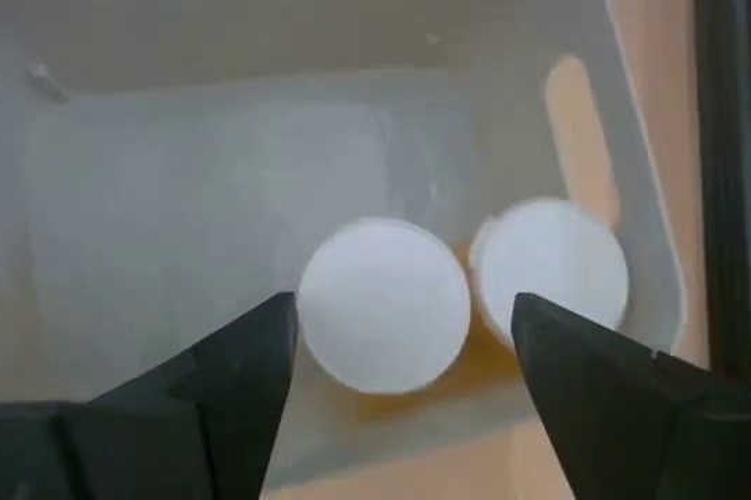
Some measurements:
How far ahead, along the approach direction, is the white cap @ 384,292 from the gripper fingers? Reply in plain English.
The fingertips would draw level with the white cap @ 384,292 after a forward move of 14 mm.
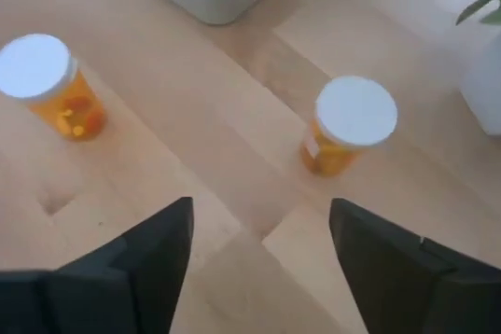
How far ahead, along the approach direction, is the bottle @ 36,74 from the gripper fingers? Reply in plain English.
The fingertips would draw level with the bottle @ 36,74 after a forward move of 96 mm.
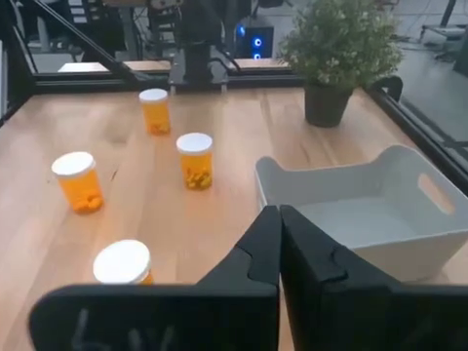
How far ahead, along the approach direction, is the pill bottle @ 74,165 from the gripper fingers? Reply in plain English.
The fingertips would draw level with the pill bottle @ 74,165 after a forward move of 248 mm.
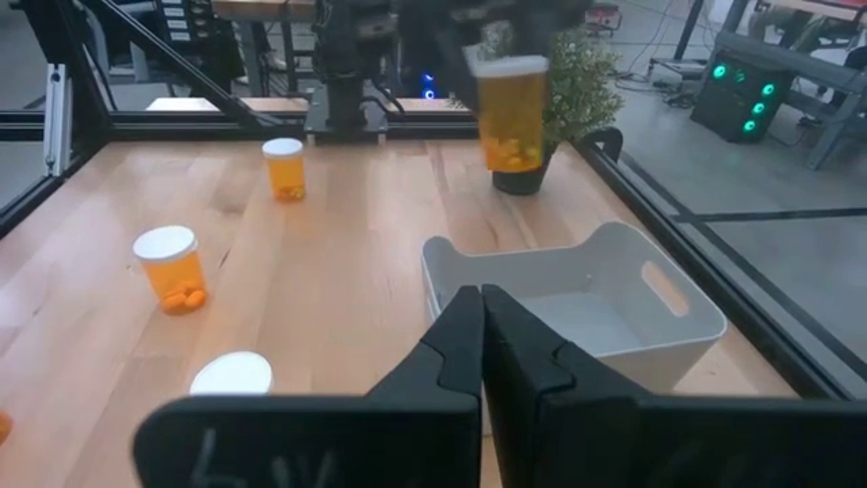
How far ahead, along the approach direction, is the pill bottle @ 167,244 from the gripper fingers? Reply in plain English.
The fingertips would draw level with the pill bottle @ 167,244 after a forward move of 236 mm.
